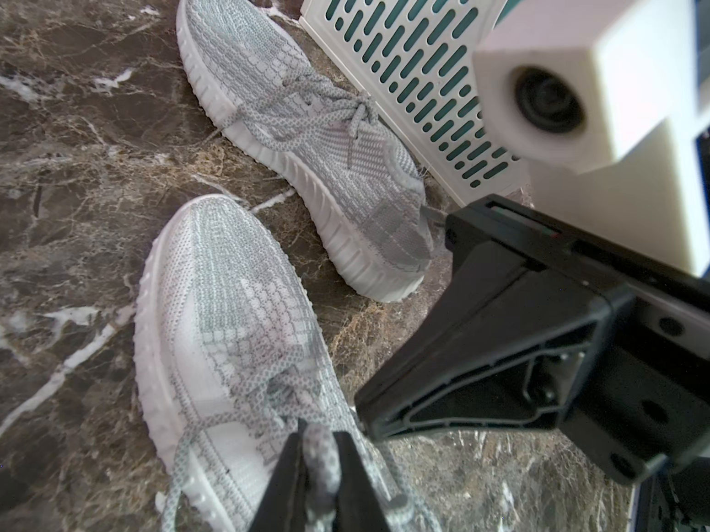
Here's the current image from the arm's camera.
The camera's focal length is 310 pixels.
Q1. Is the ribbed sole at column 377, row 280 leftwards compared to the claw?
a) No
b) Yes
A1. a) No

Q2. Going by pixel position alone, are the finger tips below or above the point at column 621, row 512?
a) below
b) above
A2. b) above

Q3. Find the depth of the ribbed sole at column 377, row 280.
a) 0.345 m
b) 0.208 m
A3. b) 0.208 m

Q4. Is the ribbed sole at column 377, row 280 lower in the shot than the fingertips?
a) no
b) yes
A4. a) no

